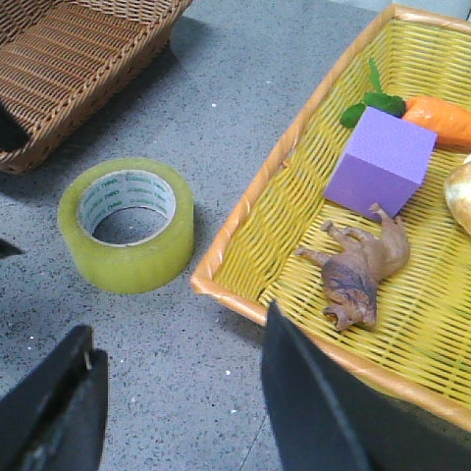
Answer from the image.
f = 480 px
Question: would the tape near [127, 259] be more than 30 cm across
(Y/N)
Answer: N.

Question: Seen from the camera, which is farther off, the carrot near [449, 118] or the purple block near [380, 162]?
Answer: The carrot.

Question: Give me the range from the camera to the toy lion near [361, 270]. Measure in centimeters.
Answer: 34.6 cm.

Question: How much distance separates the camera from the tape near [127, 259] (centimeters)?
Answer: 36.3 cm.

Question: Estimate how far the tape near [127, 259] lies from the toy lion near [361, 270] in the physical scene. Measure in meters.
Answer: 0.170 m.

